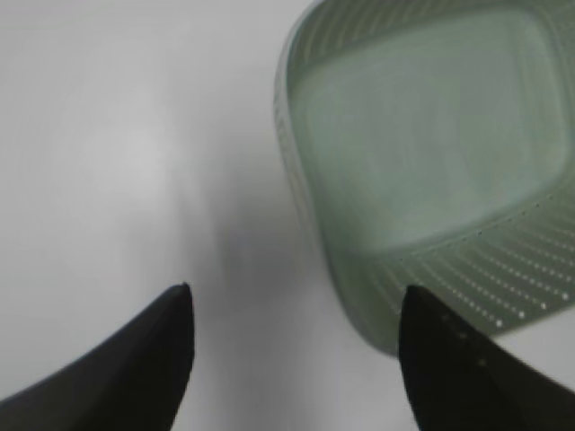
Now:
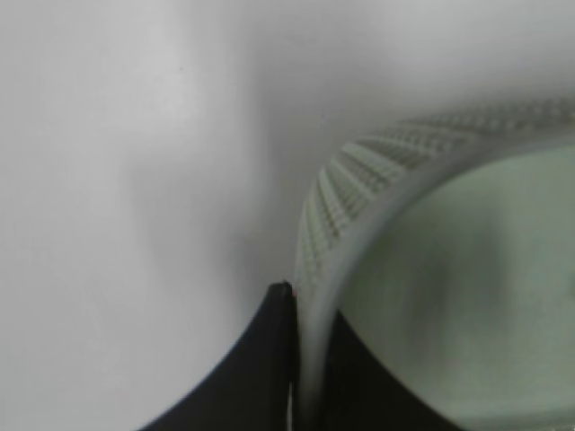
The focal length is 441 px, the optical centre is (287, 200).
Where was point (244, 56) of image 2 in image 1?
[218, 83]
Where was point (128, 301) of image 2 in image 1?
[122, 297]
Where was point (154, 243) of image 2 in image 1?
[146, 241]
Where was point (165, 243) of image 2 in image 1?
[156, 241]
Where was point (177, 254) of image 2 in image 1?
[166, 250]
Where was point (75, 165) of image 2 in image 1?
[81, 173]
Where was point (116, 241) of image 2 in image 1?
[113, 240]
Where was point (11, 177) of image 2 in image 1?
[27, 184]
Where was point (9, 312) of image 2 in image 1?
[13, 311]
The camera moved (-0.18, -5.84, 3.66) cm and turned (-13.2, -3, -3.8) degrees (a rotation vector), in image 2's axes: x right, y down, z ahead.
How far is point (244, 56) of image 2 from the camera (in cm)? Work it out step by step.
Same point in image 1: (218, 83)
Lens distortion: small
Without the rotation = (218, 83) rotated by (13.2, 3, 3.8) degrees = (248, -38)
Disparity in y = -38 − 56 = -94 px
Pixels from centre = -38 − 200 = -238 px
Depth = (focal length × move down − pixels from centre × move ahead) ÷ disparity = (441 × (-5.84) − (-238) × 3.66) ÷ (-94) = (-2575.44 − (-871.08)) ÷ (-94) = -1704.36 ÷ (-94) = 18.1 cm
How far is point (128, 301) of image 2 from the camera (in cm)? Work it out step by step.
Same point in image 1: (122, 297)
Lens distortion: small
Without the rotation = (122, 297) rotated by (13.2, 3, 3.8) degrees = (148, 183)
Disparity in y = 183 − 301 = -118 px
Pixels from centre = 183 − 200 = -17 px
Depth = (focal length × move down − pixels from centre × move ahead) ÷ disparity = (441 × (-5.84) − (-17) × 3.66) ÷ (-118) = (-2575.44 − (-62.22)) ÷ (-118) = -2513.22 ÷ (-118) = 21.3 cm
